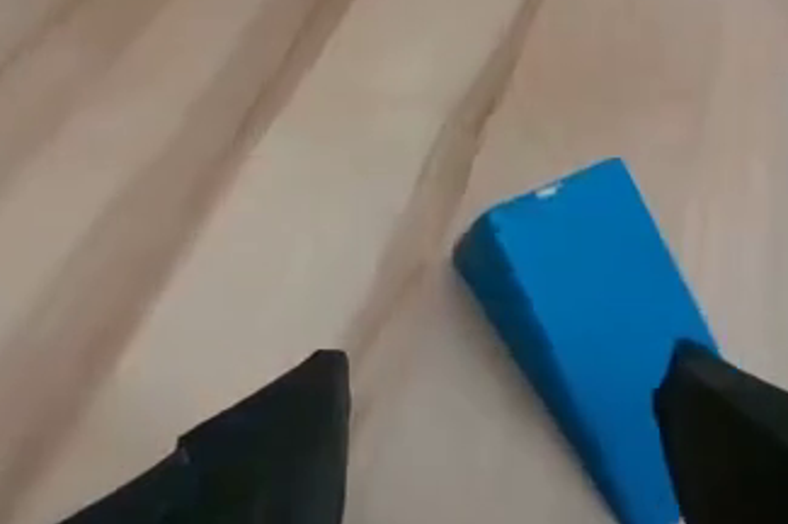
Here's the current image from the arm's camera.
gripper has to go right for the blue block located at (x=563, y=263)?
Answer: yes
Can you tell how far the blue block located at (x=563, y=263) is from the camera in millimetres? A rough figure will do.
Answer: 131 millimetres
